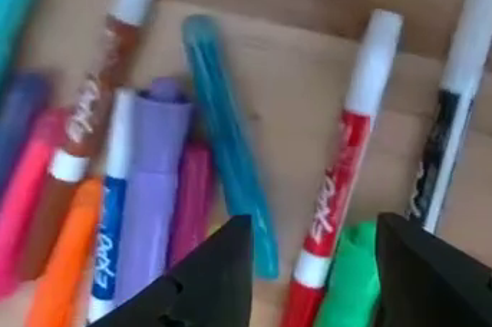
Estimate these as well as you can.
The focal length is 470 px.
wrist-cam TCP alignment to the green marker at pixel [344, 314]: Right 1.2 cm, then down 4.8 cm.
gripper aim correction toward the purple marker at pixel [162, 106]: Left 4.6 cm, then up 1.8 cm.
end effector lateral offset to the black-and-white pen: Right 4.5 cm.
